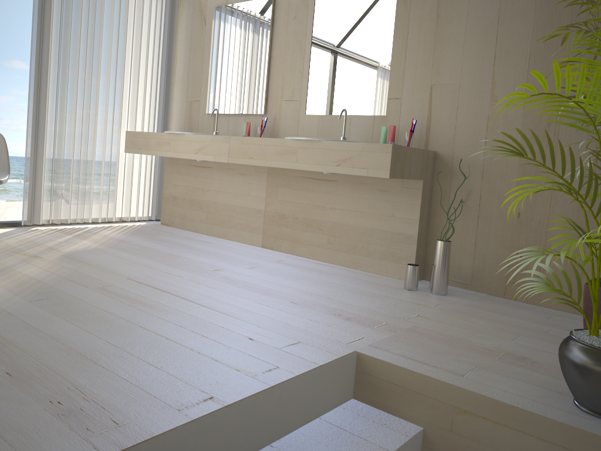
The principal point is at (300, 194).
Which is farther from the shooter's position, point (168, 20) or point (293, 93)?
point (168, 20)

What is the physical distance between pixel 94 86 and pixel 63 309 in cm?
247

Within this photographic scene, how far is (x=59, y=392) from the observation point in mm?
1341

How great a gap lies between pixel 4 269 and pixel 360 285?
1.80 meters

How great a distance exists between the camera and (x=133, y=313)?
203 cm

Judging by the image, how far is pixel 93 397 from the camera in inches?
52.3

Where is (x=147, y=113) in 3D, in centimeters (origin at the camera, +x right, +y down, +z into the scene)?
(-130, -69, 439)

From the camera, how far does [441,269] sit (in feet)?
9.03

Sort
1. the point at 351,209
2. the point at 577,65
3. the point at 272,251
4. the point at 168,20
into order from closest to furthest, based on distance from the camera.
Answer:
the point at 577,65, the point at 351,209, the point at 272,251, the point at 168,20

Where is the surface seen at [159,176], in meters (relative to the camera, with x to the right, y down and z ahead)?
(-1.24, -0.16, 4.57)

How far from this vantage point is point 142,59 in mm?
4316

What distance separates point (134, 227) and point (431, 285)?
8.24ft

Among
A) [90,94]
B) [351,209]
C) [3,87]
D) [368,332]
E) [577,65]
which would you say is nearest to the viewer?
[577,65]

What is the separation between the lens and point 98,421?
3.98 feet

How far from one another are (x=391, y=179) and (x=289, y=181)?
0.80 metres

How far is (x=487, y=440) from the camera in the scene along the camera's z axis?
1.54m

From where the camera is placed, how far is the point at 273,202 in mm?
3700

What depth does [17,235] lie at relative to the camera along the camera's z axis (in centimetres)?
346

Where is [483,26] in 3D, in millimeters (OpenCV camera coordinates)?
(1025, -936, 2904)

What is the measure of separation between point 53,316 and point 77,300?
0.21 m

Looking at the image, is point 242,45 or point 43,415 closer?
point 43,415

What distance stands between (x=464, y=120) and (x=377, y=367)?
1711 millimetres

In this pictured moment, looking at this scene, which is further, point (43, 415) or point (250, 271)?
point (250, 271)
